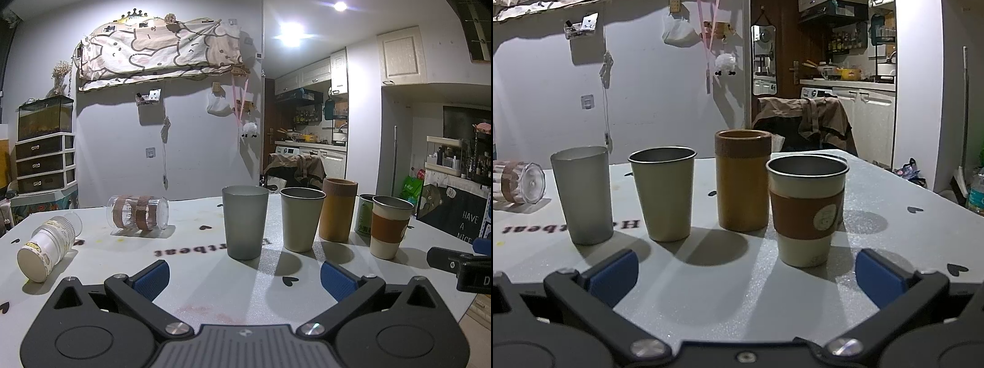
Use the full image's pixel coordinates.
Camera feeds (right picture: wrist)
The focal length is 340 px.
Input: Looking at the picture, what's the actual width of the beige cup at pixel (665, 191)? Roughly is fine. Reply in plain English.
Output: The real-world width of the beige cup at pixel (665, 191) is close to 0.06 m.
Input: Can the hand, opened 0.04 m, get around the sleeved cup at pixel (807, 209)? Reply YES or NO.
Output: NO
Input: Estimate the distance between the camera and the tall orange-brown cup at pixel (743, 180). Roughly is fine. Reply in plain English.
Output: The camera is separated from the tall orange-brown cup at pixel (743, 180) by 0.40 m.
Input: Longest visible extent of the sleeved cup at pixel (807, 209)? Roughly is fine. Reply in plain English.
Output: Taking its longest dimension, the sleeved cup at pixel (807, 209) measures about 0.12 m.
